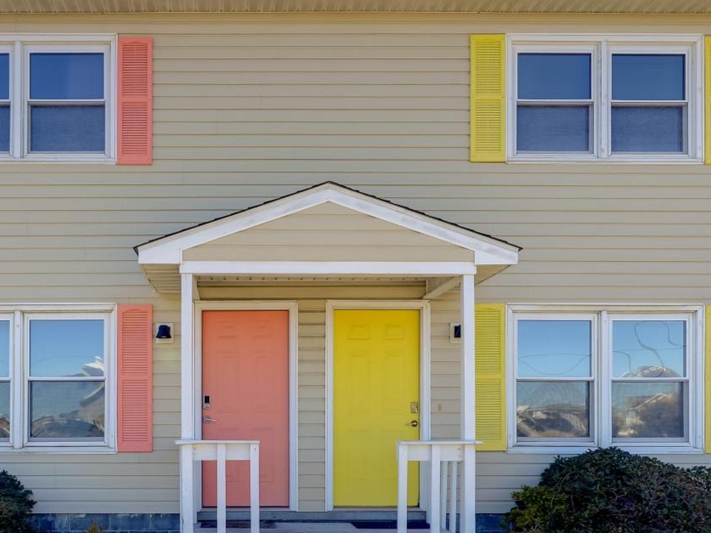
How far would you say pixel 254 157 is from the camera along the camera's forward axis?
6.87 m

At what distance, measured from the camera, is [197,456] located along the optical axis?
18.6 ft

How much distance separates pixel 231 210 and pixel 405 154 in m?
1.74

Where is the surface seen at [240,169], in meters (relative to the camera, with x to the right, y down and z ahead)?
(-1.10, -0.91, 6.83)

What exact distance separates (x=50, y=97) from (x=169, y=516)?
13.6 feet

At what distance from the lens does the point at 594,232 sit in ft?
23.1

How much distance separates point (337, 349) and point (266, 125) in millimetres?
2252

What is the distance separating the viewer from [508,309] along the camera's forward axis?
22.7 ft

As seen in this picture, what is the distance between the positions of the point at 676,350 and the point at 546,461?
167 cm

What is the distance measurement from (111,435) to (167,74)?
345 centimetres

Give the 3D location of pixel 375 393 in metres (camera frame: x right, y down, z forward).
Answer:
(0.19, 1.24, 6.96)

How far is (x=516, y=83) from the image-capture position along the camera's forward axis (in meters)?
7.20

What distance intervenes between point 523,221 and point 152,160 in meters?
3.56

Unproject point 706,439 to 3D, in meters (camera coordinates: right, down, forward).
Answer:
(3.29, 1.64, 6.93)

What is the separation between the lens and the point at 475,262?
5800mm

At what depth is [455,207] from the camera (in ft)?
22.9

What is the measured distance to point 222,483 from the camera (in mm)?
5521

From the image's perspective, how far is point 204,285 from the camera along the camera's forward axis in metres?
6.74
